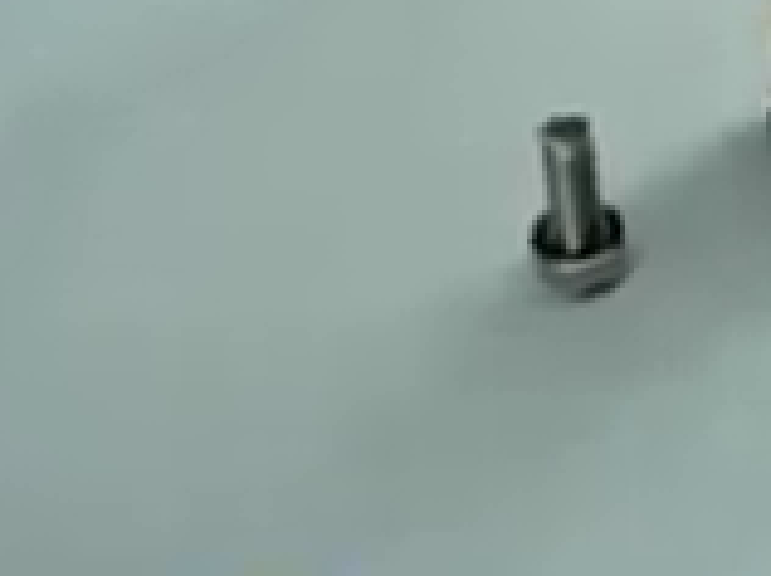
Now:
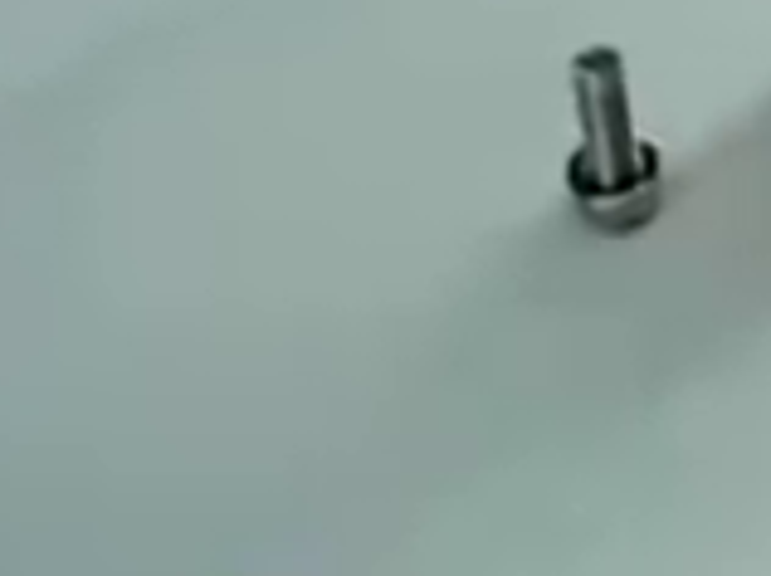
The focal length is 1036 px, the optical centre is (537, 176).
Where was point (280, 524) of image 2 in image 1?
[243, 571]
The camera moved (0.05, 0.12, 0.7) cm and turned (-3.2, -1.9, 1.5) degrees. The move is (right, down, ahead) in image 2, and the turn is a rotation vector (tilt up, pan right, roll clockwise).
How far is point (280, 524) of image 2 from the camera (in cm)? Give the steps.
Same point in image 1: (243, 571)
Lens distortion: too large to triangulate
Estimated depth: about 31.6 cm
